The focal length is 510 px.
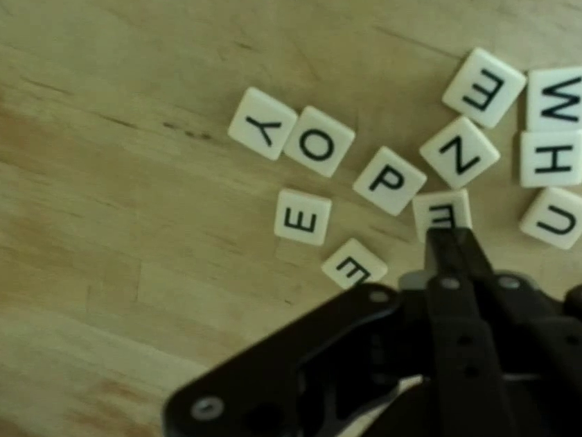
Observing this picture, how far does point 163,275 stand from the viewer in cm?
21.8

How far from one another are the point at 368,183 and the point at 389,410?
9.4cm

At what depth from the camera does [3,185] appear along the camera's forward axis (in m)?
0.21

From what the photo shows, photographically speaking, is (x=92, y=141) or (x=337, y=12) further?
(x=92, y=141)

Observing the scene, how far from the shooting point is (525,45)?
140 millimetres

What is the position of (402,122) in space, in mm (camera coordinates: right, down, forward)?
(36, -31, 161)

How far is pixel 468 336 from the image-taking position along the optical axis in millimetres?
95

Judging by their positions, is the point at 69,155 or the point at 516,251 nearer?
the point at 516,251

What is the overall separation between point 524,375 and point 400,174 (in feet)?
0.28

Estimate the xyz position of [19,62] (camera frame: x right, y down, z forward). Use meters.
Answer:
(-0.092, -0.053, 0.186)

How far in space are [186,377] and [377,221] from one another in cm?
12.5

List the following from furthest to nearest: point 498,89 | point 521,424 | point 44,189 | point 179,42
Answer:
point 44,189 > point 179,42 > point 498,89 > point 521,424

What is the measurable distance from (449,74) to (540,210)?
0.05 m

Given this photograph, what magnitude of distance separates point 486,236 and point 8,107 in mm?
177

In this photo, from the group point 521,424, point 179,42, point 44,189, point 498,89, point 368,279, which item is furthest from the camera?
point 44,189

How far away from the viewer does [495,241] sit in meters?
0.17

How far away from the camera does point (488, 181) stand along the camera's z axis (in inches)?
6.39

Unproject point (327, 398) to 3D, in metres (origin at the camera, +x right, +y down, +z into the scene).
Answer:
(0.008, 0.037, 0.105)

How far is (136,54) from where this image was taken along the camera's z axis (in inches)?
6.83

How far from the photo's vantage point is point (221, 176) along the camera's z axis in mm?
188

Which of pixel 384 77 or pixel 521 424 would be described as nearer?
pixel 521 424

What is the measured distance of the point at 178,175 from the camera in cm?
19.2

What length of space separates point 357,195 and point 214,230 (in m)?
0.06
